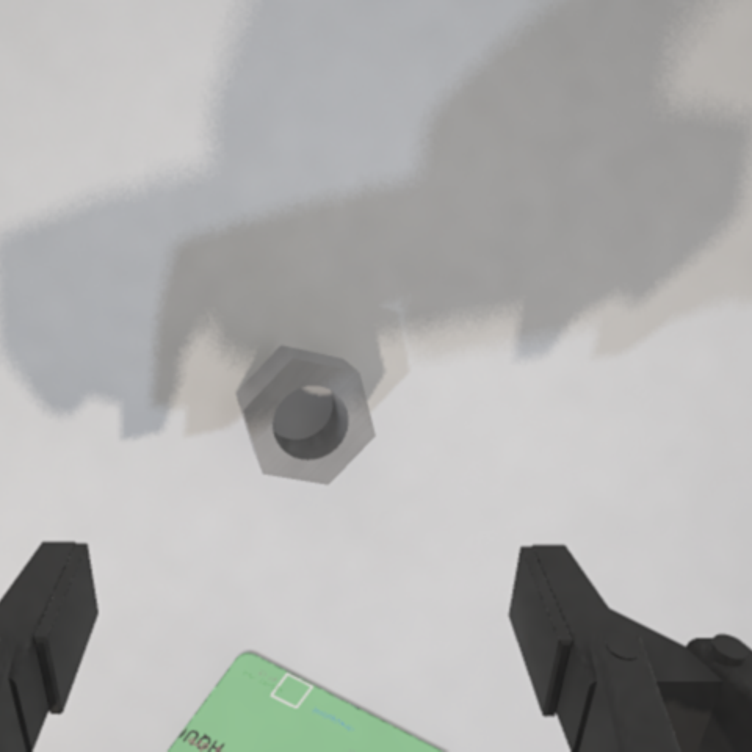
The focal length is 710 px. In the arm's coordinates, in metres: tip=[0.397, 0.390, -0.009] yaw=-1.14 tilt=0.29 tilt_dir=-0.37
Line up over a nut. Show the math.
Nut: at (328, 441)
Going straight down, the gripper lands at: (267, 489)
Gap right in the image ≈ 0.013 m
Gap up in the image ≈ 0.014 m
Image right, in the arm's axes = (cos(yaw), sin(yaw)) = (cos(-1.14), sin(-1.14)) = (0.418, -0.909)
Image up, in the arm's axes = (-sin(yaw), cos(yaw)) = (0.909, 0.418)
Move = gap right × image right + gap up × image up = 0.013 × (0.418, -0.909) + 0.014 × (0.909, 0.418) = (0.018, -0.006) m
Target = tip + move = (0.397, 0.390) + (0.018, -0.006) = (0.415, 0.384) m
Length of the move = √(0.018² + (-0.006)²) = 0.019 m
Lined up before the move (within 0.02 m)? 0.019 < 0.02, so yes
